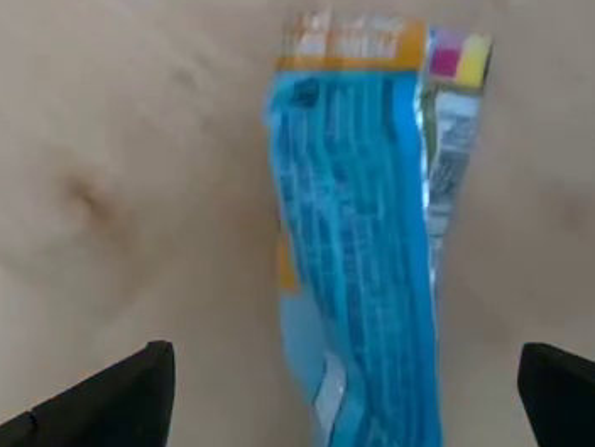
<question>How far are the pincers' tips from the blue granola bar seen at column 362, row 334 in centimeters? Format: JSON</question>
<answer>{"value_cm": 1.4}</answer>
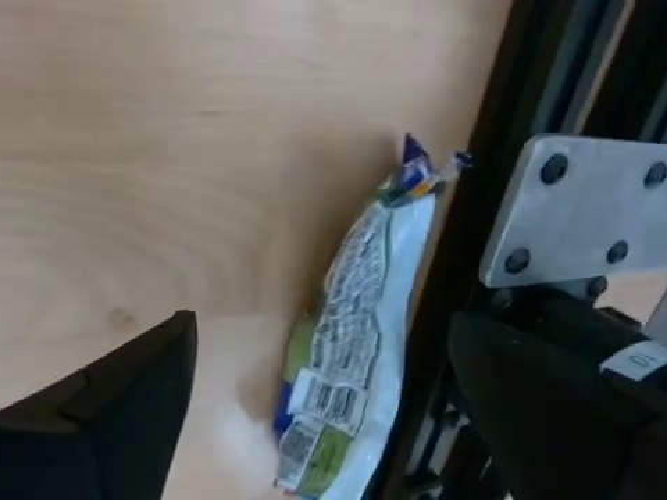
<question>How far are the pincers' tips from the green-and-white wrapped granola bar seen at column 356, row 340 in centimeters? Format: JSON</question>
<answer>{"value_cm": 4.2}</answer>
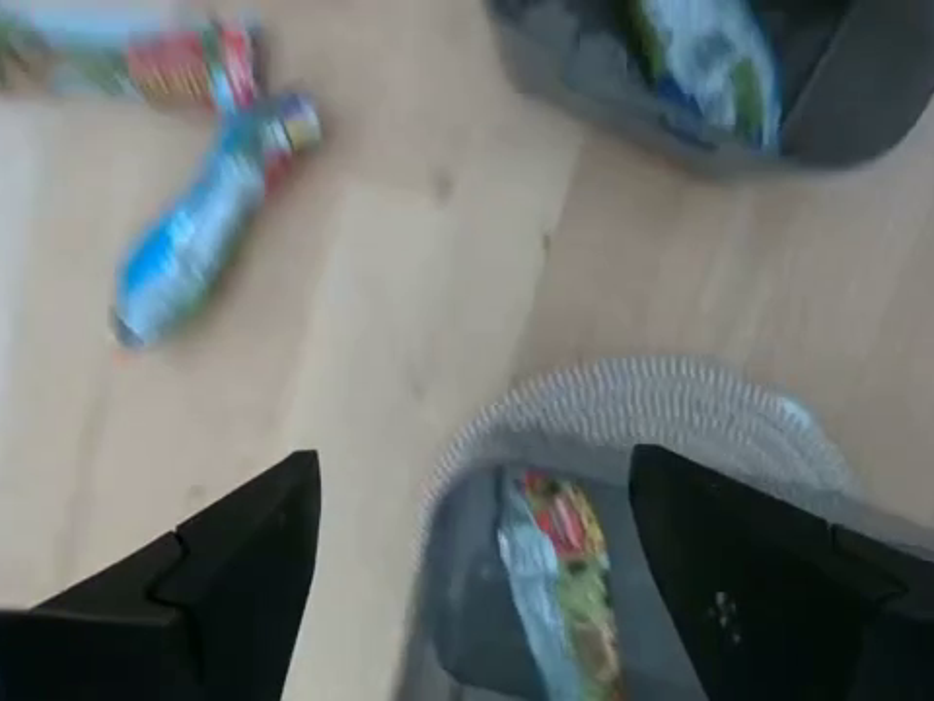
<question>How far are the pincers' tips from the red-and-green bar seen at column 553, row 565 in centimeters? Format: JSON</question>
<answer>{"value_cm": 17.0}</answer>
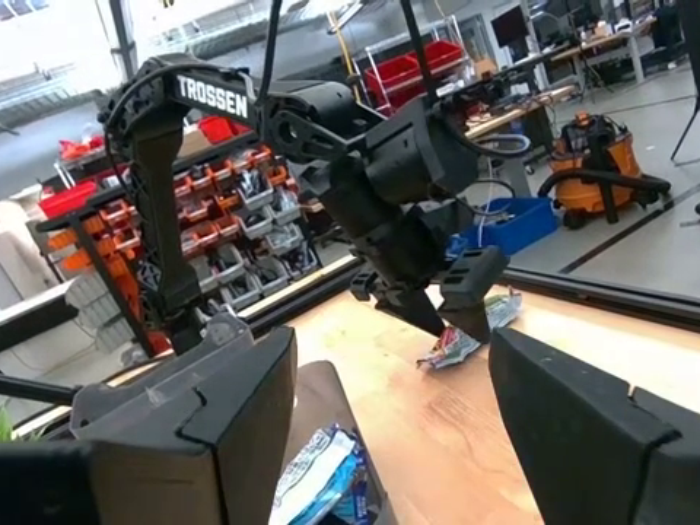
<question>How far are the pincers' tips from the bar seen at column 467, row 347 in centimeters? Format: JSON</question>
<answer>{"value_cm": 36.6}</answer>
